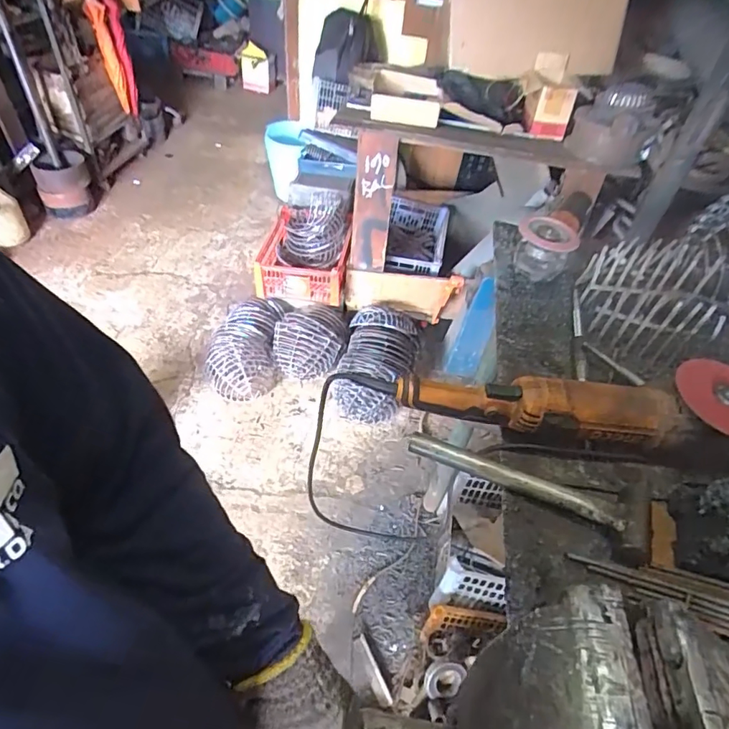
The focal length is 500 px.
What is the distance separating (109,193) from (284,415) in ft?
5.14

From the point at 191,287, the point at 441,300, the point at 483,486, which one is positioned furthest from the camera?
the point at 191,287

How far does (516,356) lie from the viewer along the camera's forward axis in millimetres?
656

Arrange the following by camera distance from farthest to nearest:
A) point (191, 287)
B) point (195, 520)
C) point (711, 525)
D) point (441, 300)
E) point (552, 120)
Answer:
point (191, 287) → point (441, 300) → point (552, 120) → point (711, 525) → point (195, 520)

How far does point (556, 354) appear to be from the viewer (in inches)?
26.17

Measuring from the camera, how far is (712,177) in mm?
1355

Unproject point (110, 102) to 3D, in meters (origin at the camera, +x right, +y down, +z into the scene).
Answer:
(-1.160, -1.193, 2.258)

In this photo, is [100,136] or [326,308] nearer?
[326,308]

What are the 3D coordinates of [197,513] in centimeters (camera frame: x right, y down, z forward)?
(-13.1, 11.7, 39.0)

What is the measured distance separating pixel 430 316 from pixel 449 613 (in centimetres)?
105.2

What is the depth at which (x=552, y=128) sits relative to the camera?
58.48 inches

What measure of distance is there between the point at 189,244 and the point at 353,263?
89.6cm

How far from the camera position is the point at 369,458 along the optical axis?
5.159 feet

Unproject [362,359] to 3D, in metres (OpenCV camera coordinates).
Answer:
(-0.006, -0.016, 1.646)

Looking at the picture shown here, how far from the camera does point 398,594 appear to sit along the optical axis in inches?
50.56

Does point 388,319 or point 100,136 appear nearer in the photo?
point 388,319

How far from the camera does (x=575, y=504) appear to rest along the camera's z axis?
0.49 m

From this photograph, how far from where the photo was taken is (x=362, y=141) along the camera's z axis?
1.49 metres

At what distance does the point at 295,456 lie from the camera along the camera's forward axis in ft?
5.05

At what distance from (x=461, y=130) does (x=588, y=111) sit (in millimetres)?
375

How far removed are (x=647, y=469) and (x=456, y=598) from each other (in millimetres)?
753

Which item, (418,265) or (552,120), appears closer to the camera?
(552,120)

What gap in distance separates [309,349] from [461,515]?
72.6cm
